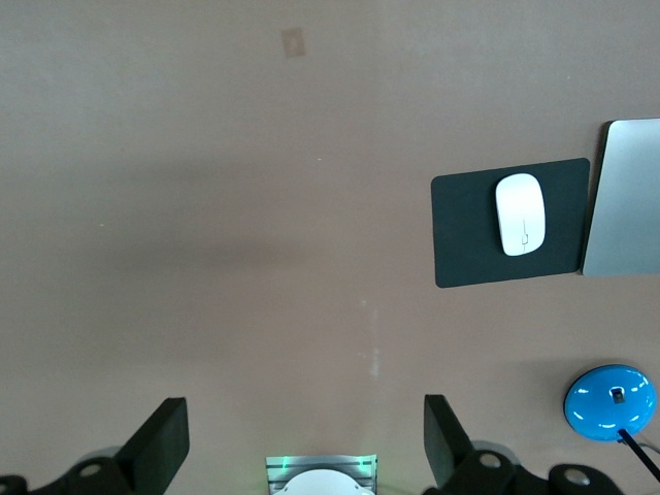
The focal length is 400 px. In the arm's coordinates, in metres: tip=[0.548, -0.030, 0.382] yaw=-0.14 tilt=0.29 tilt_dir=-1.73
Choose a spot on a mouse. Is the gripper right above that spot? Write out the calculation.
Mouse: pixel (519, 196)
Spot straight below the gripper: (325, 191)
Offset right in the picture ~ 0.250 m
Offset up in the picture ~ -0.009 m
Picture right, in the arm's axes = (cos(yaw), sin(yaw)) = (cos(-0.14), sin(-0.14)) = (0.990, -0.140)
Picture up, in the arm's axes = (-sin(yaw), cos(yaw)) = (0.140, 0.990)
Move = offset right * picture right + offset up * picture up = 0.250 * (0.990, -0.140) + (-0.009) * (0.140, 0.990) = (0.246, -0.044) m
Goal = tip + move = (0.548, -0.030) + (0.246, -0.044) = (0.794, -0.074) m
Distance to move = sqrt(0.246**2 + (-0.044)**2) = 0.250 m
Lined up (within 0.02 m)? 0.250 >= 0.02, so no
